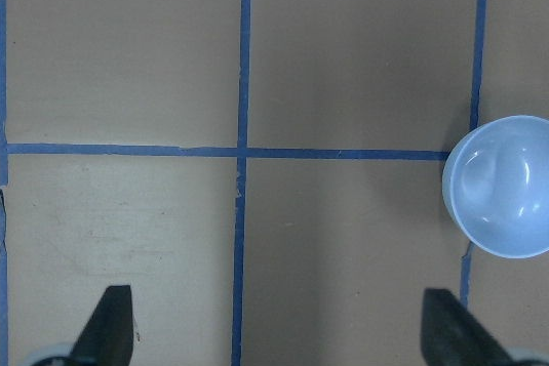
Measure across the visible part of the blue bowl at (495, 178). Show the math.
Real size ≈ 12.7 cm
Edge pixels: (495, 120), (495, 254)
Size in pixels = 254 − 120 = 134 px
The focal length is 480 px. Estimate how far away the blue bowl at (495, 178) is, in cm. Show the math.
Distance from the camera = focal length × real size ÷ size in pixels = 480 × 12.7 ÷ 134 = 45.5 cm
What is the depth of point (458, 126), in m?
0.493
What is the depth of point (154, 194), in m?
0.488
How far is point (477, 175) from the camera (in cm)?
49.3
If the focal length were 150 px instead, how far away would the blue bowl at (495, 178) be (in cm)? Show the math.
Distance from the camera = focal length × real size ÷ size in pixels = 150 × 12.7 ÷ 134 = 14.2 cm
